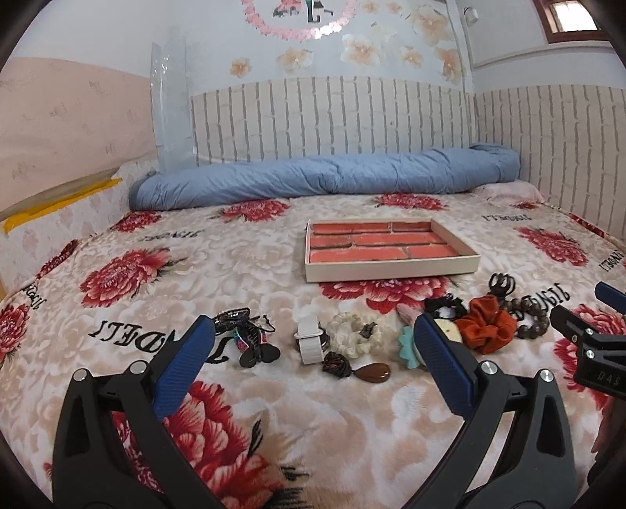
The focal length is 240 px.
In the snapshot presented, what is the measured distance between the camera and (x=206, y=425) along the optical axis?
6.52 inches

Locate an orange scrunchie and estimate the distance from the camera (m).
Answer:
(485, 327), 0.214 m

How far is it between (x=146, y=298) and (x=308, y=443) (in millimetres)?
371

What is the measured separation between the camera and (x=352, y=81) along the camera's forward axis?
1141mm

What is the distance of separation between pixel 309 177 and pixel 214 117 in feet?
2.58

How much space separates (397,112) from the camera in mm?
1223

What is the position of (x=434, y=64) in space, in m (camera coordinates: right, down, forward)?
(0.785, -1.194, 1.063)

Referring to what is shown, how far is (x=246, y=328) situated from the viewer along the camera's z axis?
27.9cm

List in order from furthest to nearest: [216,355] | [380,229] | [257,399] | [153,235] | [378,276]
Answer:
[153,235], [380,229], [378,276], [216,355], [257,399]

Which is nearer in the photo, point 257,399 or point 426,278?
point 257,399

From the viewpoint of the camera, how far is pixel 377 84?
3.769 ft

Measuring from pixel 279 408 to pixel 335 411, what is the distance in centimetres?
5.2

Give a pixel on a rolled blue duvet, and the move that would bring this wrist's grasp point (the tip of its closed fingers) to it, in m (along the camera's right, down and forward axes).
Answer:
(325, 178), offset (0.050, -0.323, 0.827)

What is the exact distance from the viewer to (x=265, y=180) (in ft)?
3.13

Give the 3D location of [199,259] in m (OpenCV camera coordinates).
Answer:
(-0.253, 0.023, 0.500)

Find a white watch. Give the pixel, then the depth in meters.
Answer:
(309, 339), 0.227 meters

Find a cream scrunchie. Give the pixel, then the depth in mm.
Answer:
(354, 335), 277 mm

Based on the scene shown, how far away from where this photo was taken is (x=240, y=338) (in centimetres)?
26.3

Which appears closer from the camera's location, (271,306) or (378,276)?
(271,306)

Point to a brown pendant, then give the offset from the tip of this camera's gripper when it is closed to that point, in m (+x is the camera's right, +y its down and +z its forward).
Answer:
(374, 372), offset (0.065, 0.095, 0.097)

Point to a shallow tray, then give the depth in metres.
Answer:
[391,270], 0.386 metres

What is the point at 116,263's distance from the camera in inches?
19.67

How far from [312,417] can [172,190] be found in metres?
1.08
